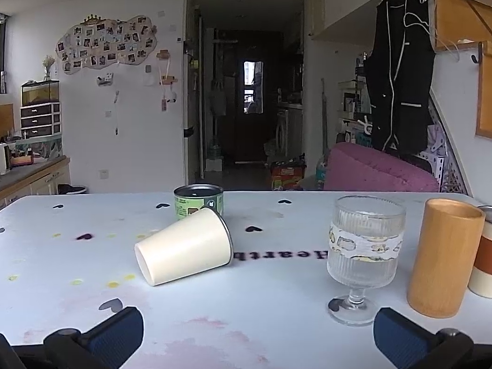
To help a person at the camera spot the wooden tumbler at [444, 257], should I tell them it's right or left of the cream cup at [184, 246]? Right.
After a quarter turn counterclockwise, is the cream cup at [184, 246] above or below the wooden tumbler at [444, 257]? Below.
